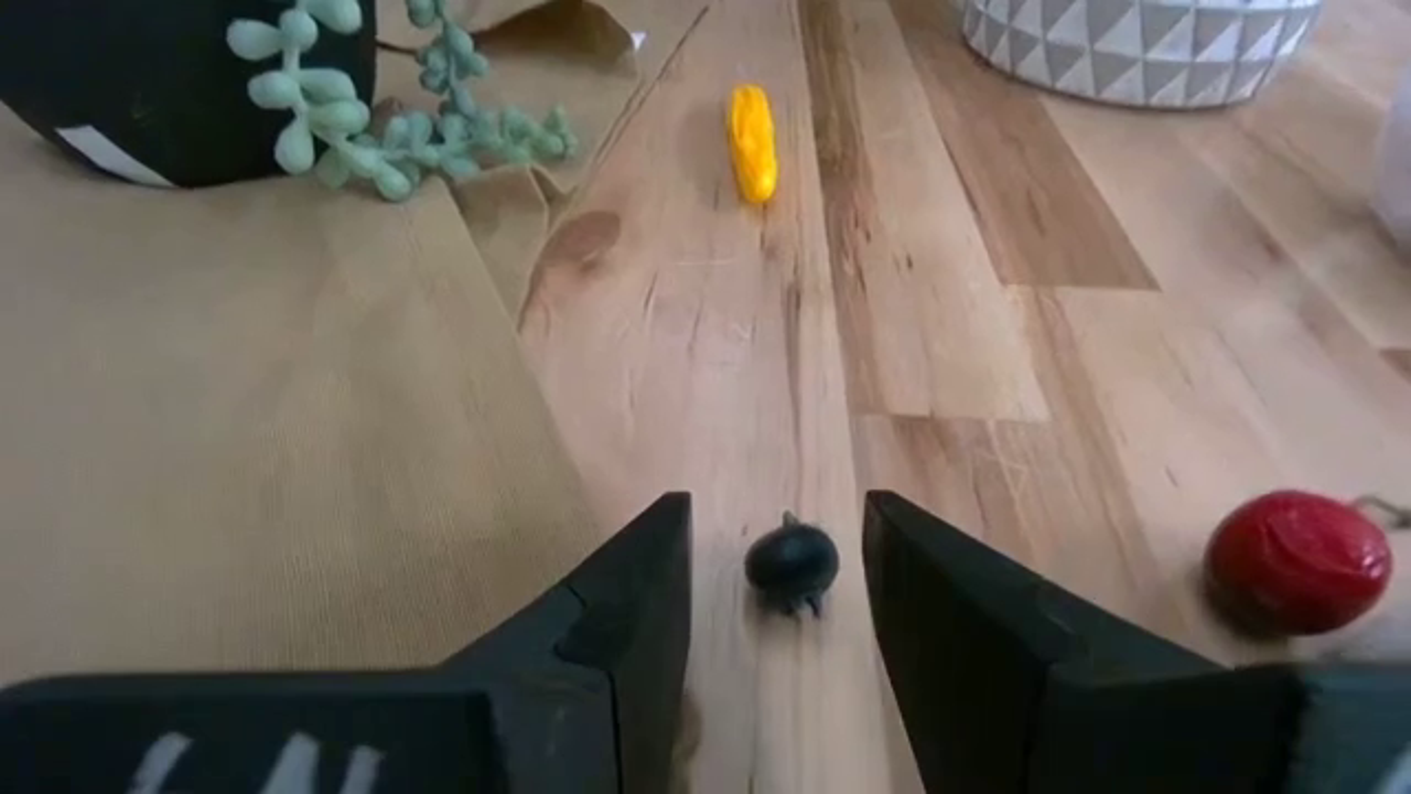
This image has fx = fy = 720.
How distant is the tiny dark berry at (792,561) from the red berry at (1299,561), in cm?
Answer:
7.7 centimetres
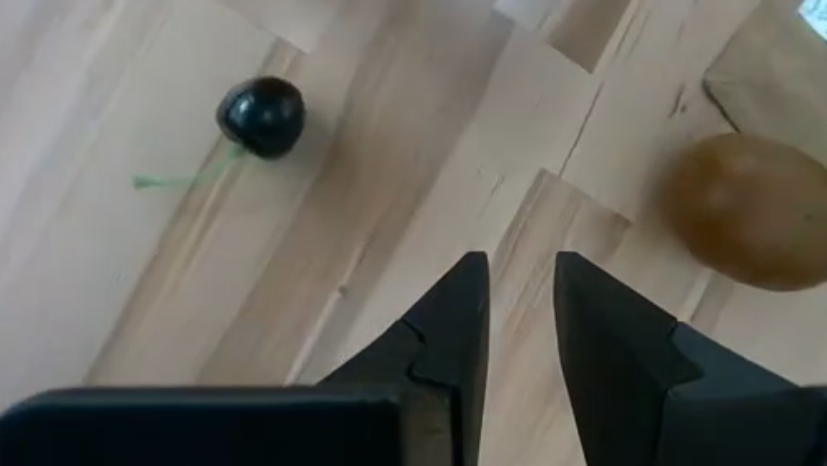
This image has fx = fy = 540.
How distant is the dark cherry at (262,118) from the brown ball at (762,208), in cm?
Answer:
16.3 centimetres
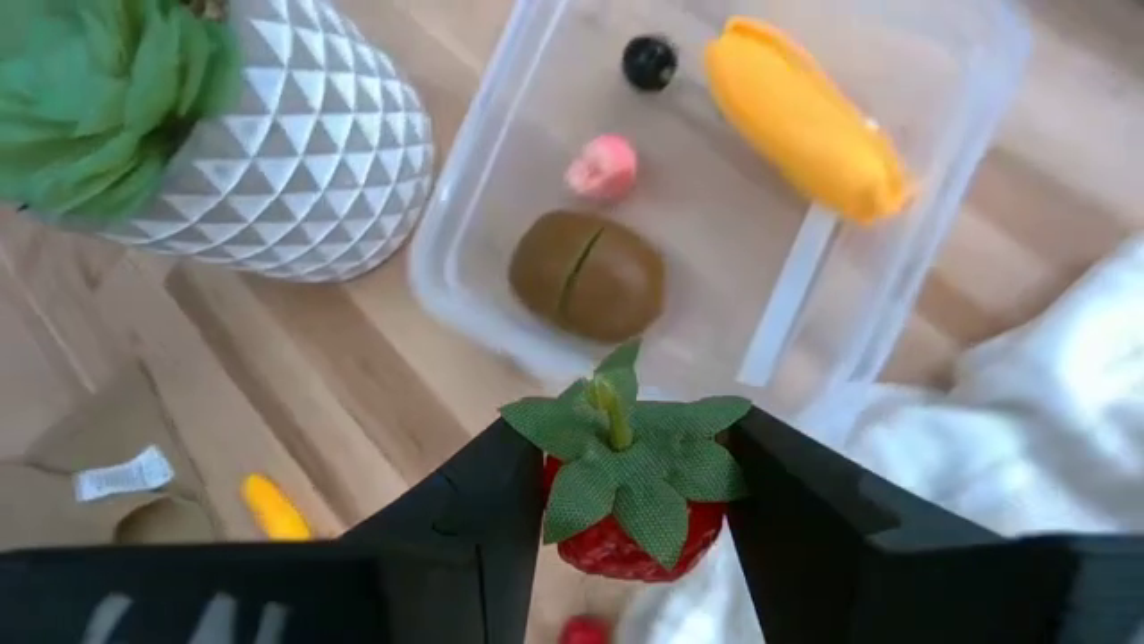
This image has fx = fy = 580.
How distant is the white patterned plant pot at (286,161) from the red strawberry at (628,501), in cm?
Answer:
19.4 centimetres
